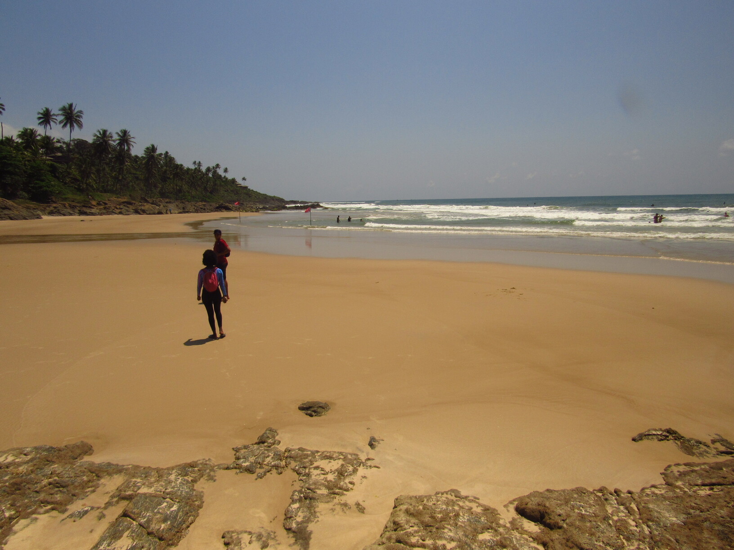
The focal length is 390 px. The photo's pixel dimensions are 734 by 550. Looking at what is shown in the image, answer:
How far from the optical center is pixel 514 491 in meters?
2.81

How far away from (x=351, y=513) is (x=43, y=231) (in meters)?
34.2

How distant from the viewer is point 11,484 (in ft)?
8.52

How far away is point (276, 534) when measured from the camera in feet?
7.70

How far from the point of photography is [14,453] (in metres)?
3.00

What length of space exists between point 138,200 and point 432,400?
7313 cm

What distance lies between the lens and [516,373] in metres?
5.09

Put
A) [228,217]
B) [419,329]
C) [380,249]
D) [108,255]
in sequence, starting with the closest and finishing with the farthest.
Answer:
[419,329], [108,255], [380,249], [228,217]

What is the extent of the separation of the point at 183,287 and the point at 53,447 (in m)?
7.12

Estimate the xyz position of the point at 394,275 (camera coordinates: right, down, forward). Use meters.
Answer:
(0.84, 0.02, 11.68)

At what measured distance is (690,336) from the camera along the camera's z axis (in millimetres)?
6441

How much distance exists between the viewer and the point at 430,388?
4.65 m

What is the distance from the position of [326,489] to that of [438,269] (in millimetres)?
10394

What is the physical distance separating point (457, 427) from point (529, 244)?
63.2 feet

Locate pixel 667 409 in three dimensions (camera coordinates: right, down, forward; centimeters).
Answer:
(325, 146, 416)

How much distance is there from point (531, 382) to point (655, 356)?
7.49 feet

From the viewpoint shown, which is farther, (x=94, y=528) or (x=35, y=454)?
(x=35, y=454)

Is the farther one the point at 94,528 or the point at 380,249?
the point at 380,249

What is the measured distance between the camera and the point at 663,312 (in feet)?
25.3

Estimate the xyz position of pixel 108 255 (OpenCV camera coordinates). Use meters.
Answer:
(-10.54, -0.80, 15.68)

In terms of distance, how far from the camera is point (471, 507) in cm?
251

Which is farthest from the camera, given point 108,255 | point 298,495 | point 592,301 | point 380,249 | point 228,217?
point 228,217

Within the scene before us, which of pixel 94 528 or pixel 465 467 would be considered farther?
pixel 465 467
